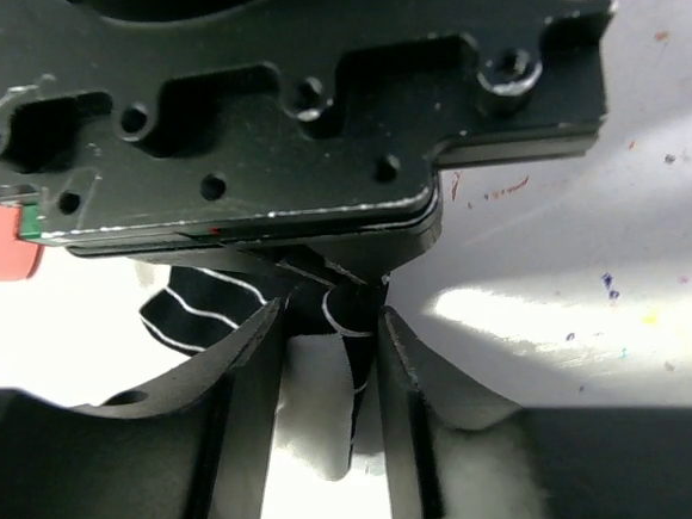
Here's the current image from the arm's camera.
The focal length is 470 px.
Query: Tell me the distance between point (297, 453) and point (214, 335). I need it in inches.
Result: 2.5
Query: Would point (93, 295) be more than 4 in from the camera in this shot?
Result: Yes
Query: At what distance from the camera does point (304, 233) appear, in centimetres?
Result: 6.6
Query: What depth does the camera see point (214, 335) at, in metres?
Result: 0.187
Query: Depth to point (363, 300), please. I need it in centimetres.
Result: 14.1
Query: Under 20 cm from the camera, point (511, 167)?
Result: Yes
